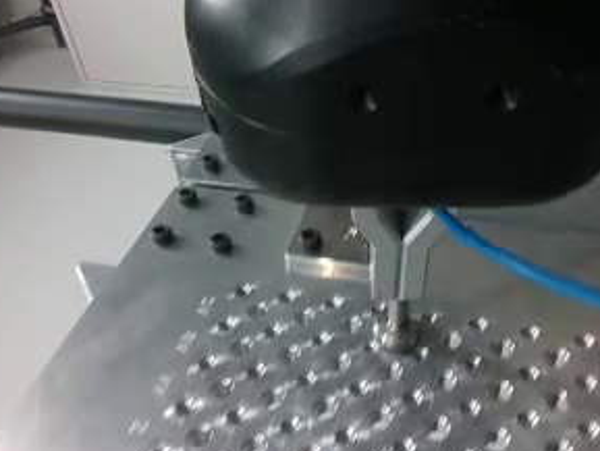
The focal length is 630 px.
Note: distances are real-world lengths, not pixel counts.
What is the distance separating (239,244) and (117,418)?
0.323 ft

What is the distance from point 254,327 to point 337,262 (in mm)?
47

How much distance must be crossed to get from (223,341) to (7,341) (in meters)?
1.130

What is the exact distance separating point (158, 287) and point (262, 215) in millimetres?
63

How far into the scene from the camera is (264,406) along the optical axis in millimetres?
230

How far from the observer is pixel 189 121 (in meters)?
0.450

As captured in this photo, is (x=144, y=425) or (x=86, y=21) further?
(x=86, y=21)

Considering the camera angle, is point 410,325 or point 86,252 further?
point 86,252

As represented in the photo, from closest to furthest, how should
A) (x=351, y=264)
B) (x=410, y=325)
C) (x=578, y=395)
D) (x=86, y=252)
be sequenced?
1. (x=578, y=395)
2. (x=410, y=325)
3. (x=351, y=264)
4. (x=86, y=252)

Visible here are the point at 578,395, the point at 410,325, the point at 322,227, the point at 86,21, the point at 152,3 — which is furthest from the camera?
the point at 86,21

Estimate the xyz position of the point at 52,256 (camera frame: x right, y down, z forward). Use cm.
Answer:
(-53.0, 6.8, 140.8)

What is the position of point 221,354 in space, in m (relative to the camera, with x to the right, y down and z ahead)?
(-0.031, 0.051, 0.250)

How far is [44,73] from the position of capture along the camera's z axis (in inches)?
80.23

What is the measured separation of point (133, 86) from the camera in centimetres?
186.9

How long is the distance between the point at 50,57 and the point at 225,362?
2108 millimetres

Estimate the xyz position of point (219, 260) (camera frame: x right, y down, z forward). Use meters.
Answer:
(-0.037, 0.016, 0.293)

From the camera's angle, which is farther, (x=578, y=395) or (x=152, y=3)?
(x=152, y=3)

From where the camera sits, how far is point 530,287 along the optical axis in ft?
0.853

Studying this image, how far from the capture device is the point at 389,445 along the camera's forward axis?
0.697 feet

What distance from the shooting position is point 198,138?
0.404 m

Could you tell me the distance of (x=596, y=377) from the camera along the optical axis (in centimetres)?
22.4

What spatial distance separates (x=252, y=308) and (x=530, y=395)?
0.116 m

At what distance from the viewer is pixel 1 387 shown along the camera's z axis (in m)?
1.161
